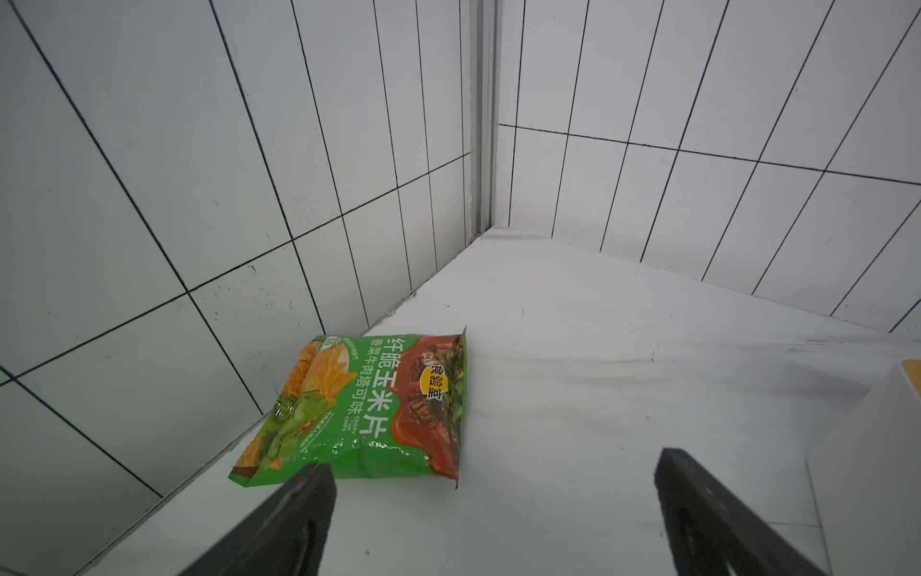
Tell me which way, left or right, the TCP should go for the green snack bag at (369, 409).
left
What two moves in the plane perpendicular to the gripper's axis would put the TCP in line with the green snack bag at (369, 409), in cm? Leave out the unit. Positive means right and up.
(-7.2, -7.7)
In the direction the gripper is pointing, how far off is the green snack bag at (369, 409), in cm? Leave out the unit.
9.7
